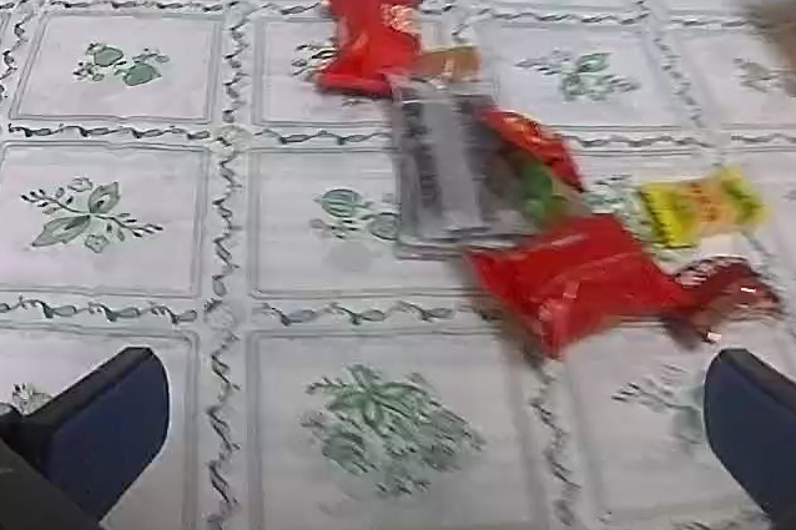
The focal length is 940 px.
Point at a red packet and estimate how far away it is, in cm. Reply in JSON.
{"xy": [374, 23], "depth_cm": 39.7}
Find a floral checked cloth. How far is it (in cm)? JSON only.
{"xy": [0, 119], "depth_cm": 35.2}
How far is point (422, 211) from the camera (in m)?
0.324
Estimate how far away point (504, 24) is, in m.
0.443
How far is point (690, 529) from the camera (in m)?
0.259
